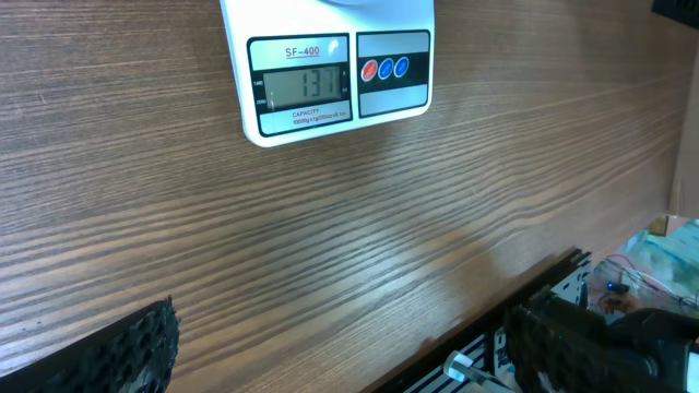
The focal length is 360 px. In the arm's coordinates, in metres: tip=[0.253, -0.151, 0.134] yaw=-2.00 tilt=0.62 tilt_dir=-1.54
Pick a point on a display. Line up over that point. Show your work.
Display: at (299, 86)
Going straight down, the gripper lands at: (218, 211)
Error right in the image ≈ 0.047 m
Error up in the image ≈ 0.075 m
Image right, in the arm's axes = (cos(yaw), sin(yaw)) = (cos(-2.00), sin(-2.00)) = (-0.416, -0.909)
Image up, in the arm's axes = (-sin(yaw), cos(yaw)) = (0.909, -0.416)
Move = error right * image right + error up * image up = 0.047 * (-0.416, -0.909) + 0.075 * (0.909, -0.416) = (0.049, -0.074) m
New position = tip + move = (0.253, -0.151) + (0.049, -0.074) = (0.302, -0.225) m
Distance to move = sqrt(0.049^2 + (-0.074)^2) = 0.089 m
Lined up already (within 0.02 m)? 0.089 >= 0.02, so no
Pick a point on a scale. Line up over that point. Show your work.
Scale: at (333, 58)
Going straight down, the gripper lands at: (218, 211)
Error right in the image ≈ 0.069 m
Error up in the image ≈ 0.093 m
Image right, in the arm's axes = (cos(yaw), sin(yaw)) = (cos(-2.00), sin(-2.00)) = (-0.416, -0.909)
Image up, in the arm's axes = (-sin(yaw), cos(yaw)) = (0.909, -0.416)
Move = error right * image right + error up * image up = 0.069 * (-0.416, -0.909) + 0.093 * (0.909, -0.416) = (0.056, -0.101) m
New position = tip + move = (0.253, -0.151) + (0.056, -0.101) = (0.309, -0.252) m
Distance to move = sqrt(0.056^2 + (-0.101)^2) = 0.115 m
Lined up already (within 0.02 m)? 0.115 >= 0.02, so no
